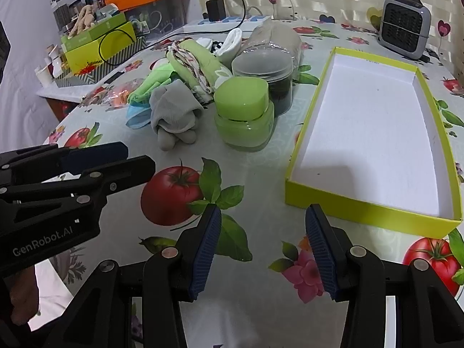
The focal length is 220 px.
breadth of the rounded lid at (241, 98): 4.9 cm
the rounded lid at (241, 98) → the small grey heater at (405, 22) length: 43.1 cm
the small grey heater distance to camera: 33.7 cm
